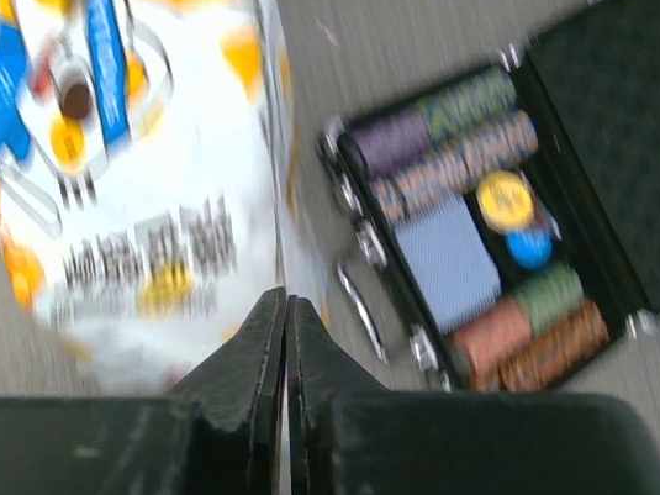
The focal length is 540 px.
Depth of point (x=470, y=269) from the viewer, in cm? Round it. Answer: 48 cm
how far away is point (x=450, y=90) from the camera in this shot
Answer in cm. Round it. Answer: 48 cm
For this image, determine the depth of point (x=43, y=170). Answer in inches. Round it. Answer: 9 in
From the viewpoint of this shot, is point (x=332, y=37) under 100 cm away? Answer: yes
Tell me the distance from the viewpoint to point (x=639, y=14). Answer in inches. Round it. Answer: 18 in
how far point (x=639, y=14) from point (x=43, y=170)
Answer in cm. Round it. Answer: 48 cm
